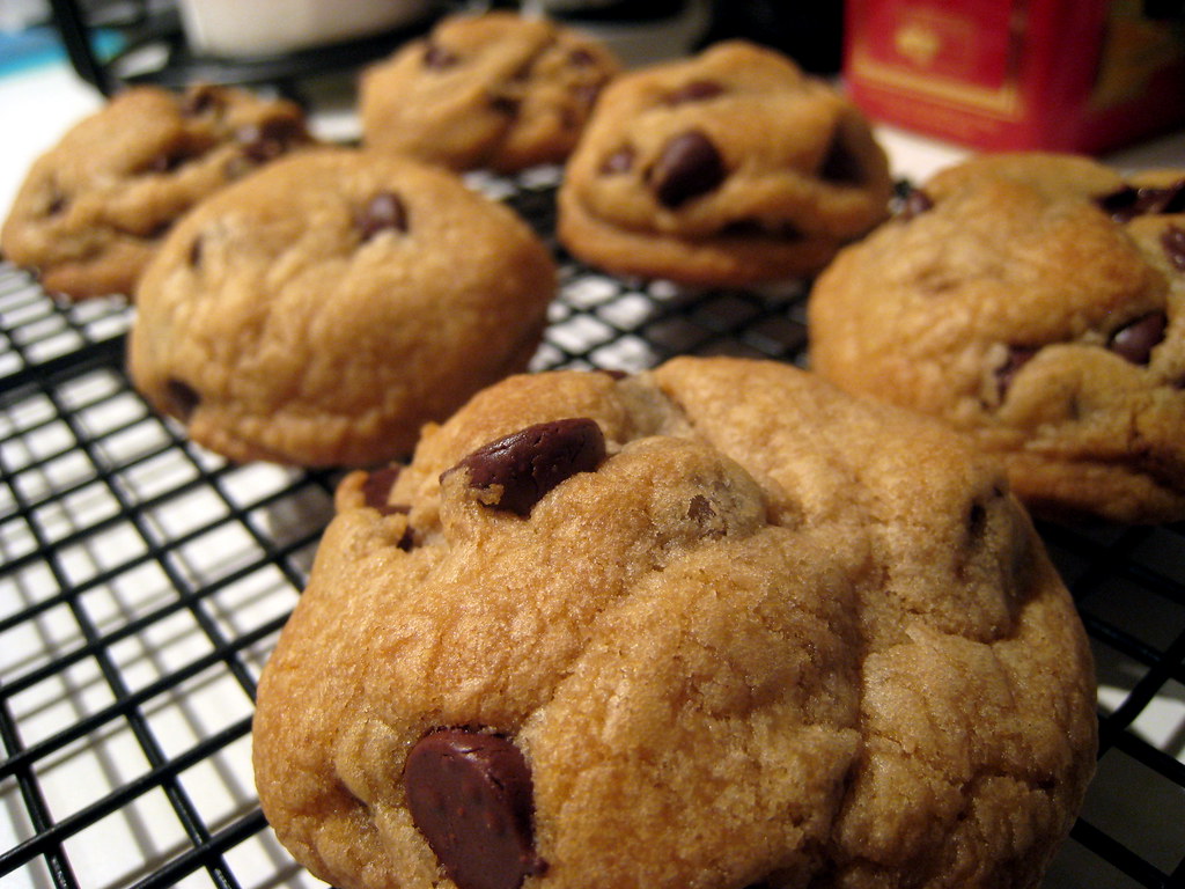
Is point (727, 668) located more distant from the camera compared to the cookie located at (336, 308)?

No

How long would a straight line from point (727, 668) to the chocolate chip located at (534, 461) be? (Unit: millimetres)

Roughly 22 millimetres in a straight line.

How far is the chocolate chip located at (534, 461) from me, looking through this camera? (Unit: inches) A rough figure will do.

4 inches, roughly.

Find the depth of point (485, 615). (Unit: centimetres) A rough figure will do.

About 9 centimetres from the camera.

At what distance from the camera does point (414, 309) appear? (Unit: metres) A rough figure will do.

Approximately 0.14 metres.

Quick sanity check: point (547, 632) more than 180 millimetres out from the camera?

No

